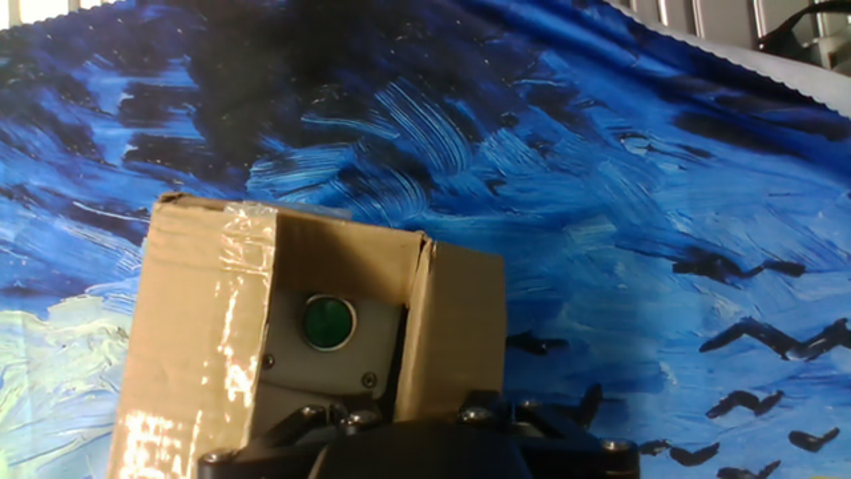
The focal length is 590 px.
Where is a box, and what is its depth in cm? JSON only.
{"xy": [234, 252], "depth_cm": 23.2}
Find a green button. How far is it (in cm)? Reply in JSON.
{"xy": [329, 313], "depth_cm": 29.1}
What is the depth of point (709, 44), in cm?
34.4
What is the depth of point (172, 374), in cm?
23.1
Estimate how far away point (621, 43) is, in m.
0.371
